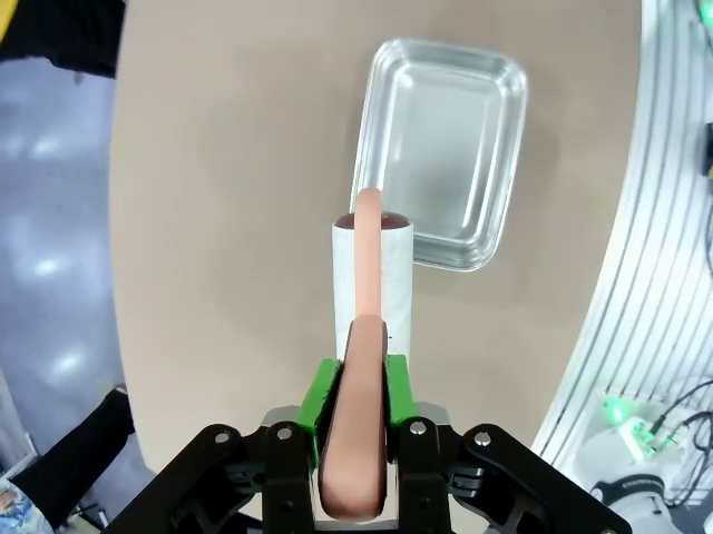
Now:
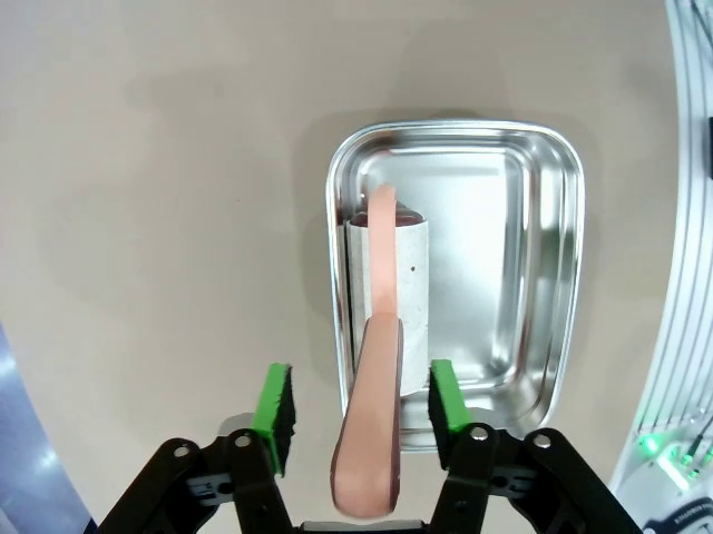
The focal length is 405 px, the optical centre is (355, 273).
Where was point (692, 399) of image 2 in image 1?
[661, 382]
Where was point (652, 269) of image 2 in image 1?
[599, 193]
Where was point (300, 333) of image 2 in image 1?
[335, 178]
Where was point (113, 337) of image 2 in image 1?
[202, 167]
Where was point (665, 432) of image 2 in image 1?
[632, 403]
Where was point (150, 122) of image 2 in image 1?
[270, 30]
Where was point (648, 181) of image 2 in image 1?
[600, 126]
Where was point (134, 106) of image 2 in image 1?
[261, 18]
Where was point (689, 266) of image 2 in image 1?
[668, 245]
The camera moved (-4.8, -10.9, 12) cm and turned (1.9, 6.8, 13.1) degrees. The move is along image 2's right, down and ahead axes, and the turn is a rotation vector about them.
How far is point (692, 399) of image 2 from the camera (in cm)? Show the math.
In image 1: (661, 382)
Lens distortion: too large to triangulate
Estimated depth ≈ 43.8 cm
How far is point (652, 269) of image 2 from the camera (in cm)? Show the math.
In image 1: (599, 193)
Lens distortion: too large to triangulate
Estimated depth ≈ 24.2 cm
